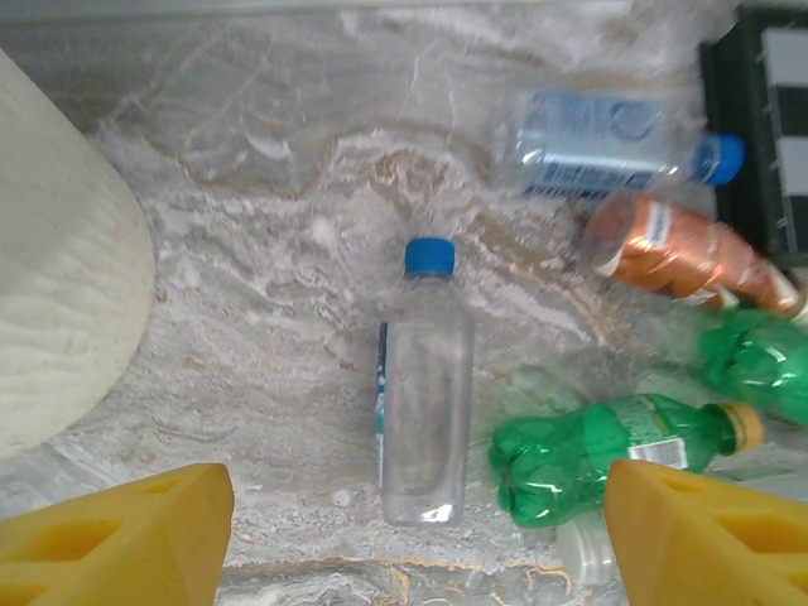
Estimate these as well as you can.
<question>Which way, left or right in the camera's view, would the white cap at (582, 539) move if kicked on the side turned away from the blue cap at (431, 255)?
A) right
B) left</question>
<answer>B) left</answer>
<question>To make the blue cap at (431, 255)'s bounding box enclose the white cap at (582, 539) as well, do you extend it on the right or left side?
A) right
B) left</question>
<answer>A) right</answer>
